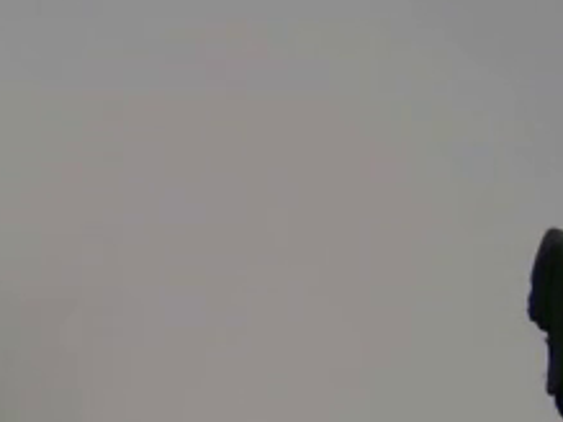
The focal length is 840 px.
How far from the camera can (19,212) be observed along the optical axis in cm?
38.2

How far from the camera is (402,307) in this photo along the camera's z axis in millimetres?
375

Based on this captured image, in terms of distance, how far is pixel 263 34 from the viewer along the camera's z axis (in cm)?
47.2

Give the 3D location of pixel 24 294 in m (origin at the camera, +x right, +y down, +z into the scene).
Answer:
(-0.113, 0.036, 0.356)

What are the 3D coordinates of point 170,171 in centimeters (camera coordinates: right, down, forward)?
(-5.4, -1.9, 40.7)

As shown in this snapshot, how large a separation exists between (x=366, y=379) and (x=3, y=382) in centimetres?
15.0

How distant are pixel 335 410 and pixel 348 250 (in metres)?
0.079

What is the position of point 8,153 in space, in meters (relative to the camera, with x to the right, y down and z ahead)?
(-0.134, -0.029, 0.403)

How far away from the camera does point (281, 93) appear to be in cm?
44.6

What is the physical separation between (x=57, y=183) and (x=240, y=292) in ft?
0.340

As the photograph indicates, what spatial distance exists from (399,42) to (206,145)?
0.428 feet

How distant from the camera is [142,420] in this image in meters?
0.329

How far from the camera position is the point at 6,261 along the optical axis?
365mm

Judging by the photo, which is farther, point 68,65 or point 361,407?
point 68,65

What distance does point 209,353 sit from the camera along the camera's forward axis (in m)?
0.350

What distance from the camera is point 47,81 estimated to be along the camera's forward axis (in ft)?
1.423

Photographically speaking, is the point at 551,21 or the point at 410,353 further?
the point at 551,21

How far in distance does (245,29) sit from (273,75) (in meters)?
0.038

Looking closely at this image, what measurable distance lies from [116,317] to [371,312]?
0.110 m

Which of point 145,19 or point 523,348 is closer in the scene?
point 523,348

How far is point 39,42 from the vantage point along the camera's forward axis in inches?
17.73
